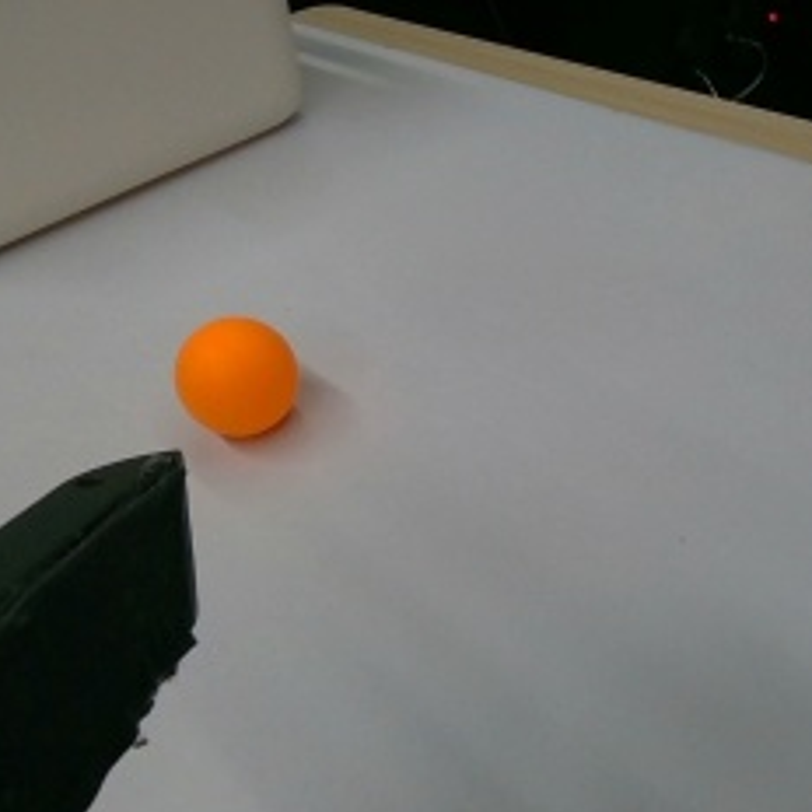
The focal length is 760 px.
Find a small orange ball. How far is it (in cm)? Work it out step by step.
Pixel: (236, 376)
Edge pixels: (176, 378), (299, 378)
Size in the image = 299 - 176 = 123 px
Physical size ≈ 3.8 cm
Distance = focal length · physical size / size in the image = 760 · 3.8 / 123 = 23.5 cm
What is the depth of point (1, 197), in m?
0.348
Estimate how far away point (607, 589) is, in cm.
20.6
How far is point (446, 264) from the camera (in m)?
0.329
